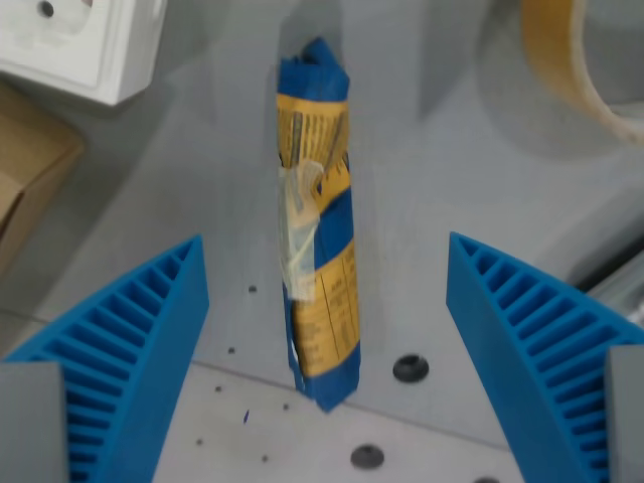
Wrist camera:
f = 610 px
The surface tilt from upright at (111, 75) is 59°.
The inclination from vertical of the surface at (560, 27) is 2°.
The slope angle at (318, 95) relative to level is 20°.
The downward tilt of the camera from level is 66°.
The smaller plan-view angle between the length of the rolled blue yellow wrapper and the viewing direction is 2°.
